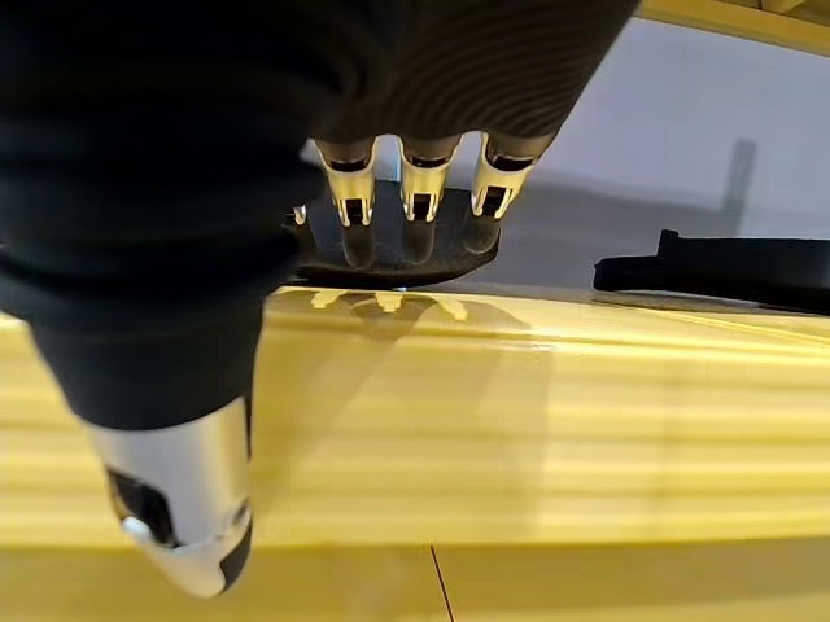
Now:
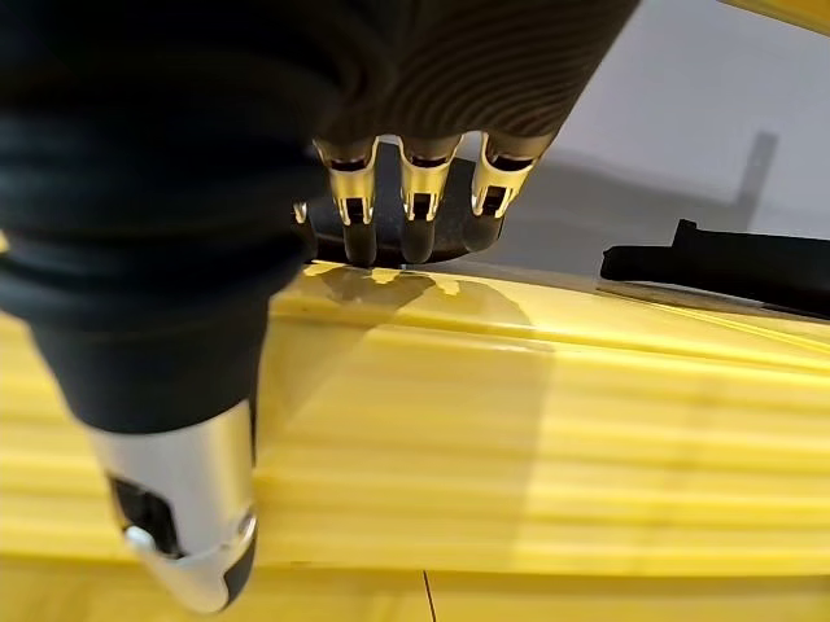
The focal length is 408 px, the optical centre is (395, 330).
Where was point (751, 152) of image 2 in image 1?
[732, 160]
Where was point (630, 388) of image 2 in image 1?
[619, 374]
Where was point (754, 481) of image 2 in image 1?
[740, 453]
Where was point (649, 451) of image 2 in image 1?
[642, 430]
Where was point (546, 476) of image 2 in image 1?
[554, 457]
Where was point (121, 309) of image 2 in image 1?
on the gripper
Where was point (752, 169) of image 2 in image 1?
[735, 176]
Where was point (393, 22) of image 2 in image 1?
on the gripper
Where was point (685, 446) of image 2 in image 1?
[673, 423]
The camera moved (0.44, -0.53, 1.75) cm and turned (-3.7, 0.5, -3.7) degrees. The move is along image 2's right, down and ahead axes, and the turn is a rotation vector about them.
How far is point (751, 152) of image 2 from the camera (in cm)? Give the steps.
Match in image 1: (732, 160)
Lens distortion: small
With the camera's turn undone = (732, 160) rotated by (3.7, -0.5, 3.7) degrees = (747, 152)
Disparity in x = 747 − 751 = -4 px, too small to triangulate
Depth ≈ 76.8 cm
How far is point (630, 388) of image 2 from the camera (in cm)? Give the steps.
Match in image 1: (619, 374)
Lens distortion: small
With the camera's turn undone = (619, 374) rotated by (3.7, -0.5, 3.7) degrees = (611, 361)
Disparity in y = 361 − 388 = -27 px
Pixels from centre = 361 − 330 = 31 px
Depth = (focal length × move down − pixels from centre × move ahead) / disparity = (408 × (-0.53) − 31 × 1.75) / (-27) = (-216.24 − 54.25) / (-27) = -270.49 / (-27) = 10.0 cm
